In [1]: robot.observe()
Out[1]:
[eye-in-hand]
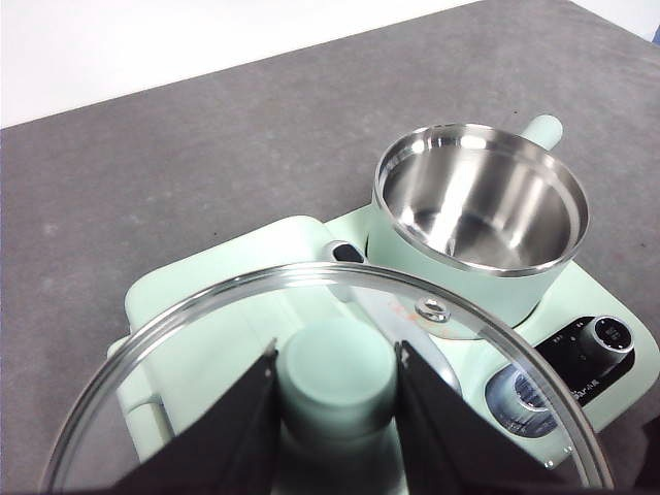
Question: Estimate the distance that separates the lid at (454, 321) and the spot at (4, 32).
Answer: 58.5cm

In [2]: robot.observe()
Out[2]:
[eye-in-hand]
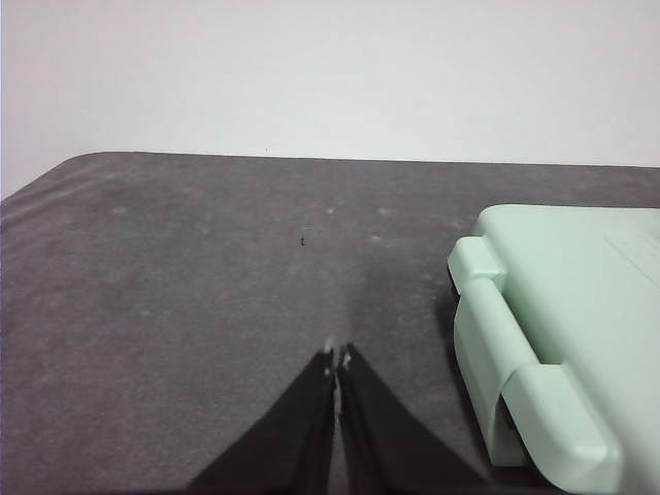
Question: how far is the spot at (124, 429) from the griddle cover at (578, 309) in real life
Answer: 25.2cm

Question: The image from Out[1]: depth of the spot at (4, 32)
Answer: 50.9cm

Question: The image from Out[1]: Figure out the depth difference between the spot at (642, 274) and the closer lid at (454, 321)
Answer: 30.4cm

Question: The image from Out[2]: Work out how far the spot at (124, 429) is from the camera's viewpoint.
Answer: 26.7cm

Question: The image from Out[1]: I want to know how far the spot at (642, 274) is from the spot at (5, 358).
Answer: 60.5cm

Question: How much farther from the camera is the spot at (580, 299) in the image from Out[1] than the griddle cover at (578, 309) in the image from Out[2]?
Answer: 16.4cm

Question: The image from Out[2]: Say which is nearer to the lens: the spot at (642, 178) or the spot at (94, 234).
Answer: the spot at (94, 234)

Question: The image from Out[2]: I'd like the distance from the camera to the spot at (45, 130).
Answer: 68.7cm

